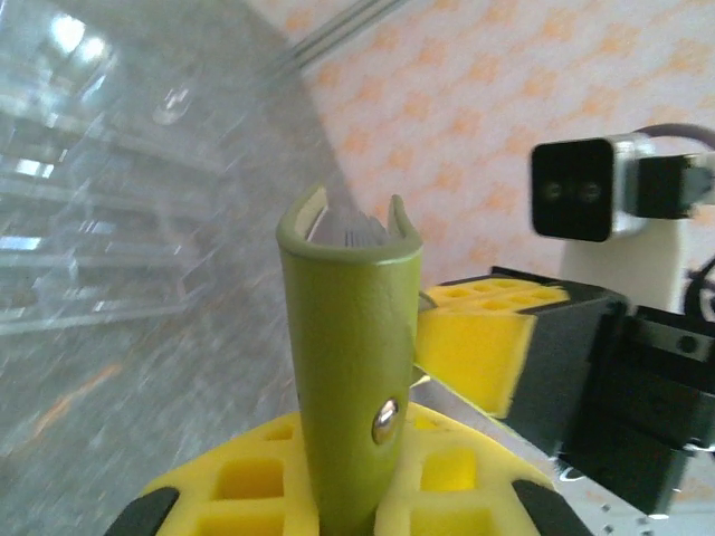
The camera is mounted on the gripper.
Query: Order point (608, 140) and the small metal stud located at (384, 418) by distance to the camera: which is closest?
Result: the small metal stud located at (384, 418)
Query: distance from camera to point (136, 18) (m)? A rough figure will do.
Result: ~0.40 m
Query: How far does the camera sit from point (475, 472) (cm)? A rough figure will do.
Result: ~7 cm
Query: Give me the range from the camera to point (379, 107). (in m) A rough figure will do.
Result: ~0.79 m
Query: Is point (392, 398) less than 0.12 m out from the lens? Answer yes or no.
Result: yes
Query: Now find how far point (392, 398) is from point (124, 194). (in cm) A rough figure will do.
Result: ~30 cm
